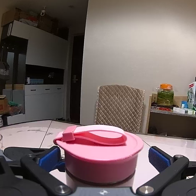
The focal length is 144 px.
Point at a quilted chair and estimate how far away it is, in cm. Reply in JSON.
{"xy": [120, 103], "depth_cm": 122.6}
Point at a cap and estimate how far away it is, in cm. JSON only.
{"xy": [100, 153], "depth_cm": 10.6}
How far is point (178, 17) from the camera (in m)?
1.026
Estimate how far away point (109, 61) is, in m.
1.345
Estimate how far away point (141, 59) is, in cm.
123.8
